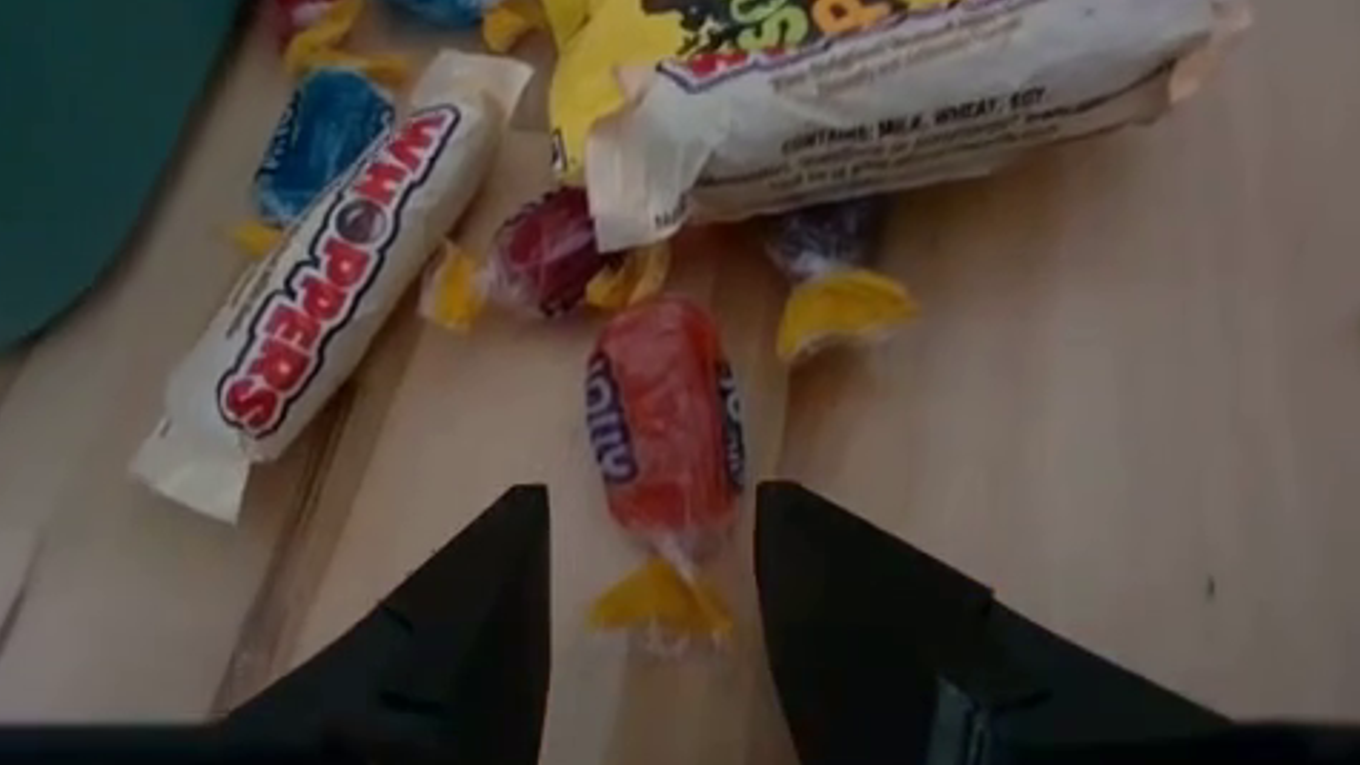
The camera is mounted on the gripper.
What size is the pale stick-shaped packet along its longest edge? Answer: About 8.1 centimetres
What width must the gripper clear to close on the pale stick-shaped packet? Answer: About 1.9 centimetres
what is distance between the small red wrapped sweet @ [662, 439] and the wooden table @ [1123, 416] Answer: About 5.7 centimetres
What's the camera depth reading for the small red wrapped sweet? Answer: About 11.6 centimetres
